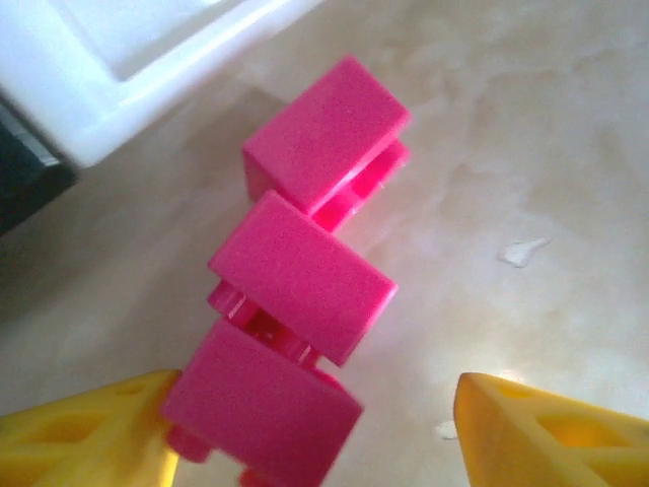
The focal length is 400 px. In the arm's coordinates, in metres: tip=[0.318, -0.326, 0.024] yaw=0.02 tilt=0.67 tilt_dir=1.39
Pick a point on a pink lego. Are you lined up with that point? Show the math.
Pink lego: at (330, 147)
Spot straight below the gripper: (321, 392)
Offset right in the image ≈ -0.003 m
Offset up in the image ≈ 0.050 m
Image right, in the arm's axes = (cos(yaw), sin(yaw)) = (cos(0.02), sin(0.02)) = (1.000, 0.020)
Image up, in the arm's axes = (-sin(yaw), cos(yaw)) = (-0.020, 1.000)
Move = offset right × image right + offset up × image up = -0.003 × (1.000, 0.020) + 0.050 × (-0.020, 1.000) = (-0.004, 0.050) m
New position = tip + move = (0.318, -0.326) + (-0.004, 0.050) = (0.314, -0.276) m
Distance to move = √((-0.004)² + 0.050²) = 0.050 m
Lined up (within 0.02 m)? 0.050 ≥ 0.02, so no
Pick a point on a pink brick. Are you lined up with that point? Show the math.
Pink brick: at (241, 401)
Spot straight below the gripper: (321, 392)
Offset right in the image ≈ -0.018 m
Offset up in the image ≈ 0.002 m
Image right, in the arm's axes = (cos(yaw), sin(yaw)) = (cos(0.02), sin(0.02)) = (1.000, 0.020)
Image up, in the arm's axes = (-sin(yaw), cos(yaw)) = (-0.020, 1.000)
Move = offset right × image right + offset up × image up = -0.018 × (1.000, 0.020) + 0.002 × (-0.020, 1.000) = (-0.018, 0.002) m
New position = tip + move = (0.318, -0.326) + (-0.018, 0.002) = (0.300, -0.324) m
Distance to move = √((-0.018)² + 0.002²) = 0.018 m
Lined up (within 0.02 m)? 0.018 < 0.02, so yes
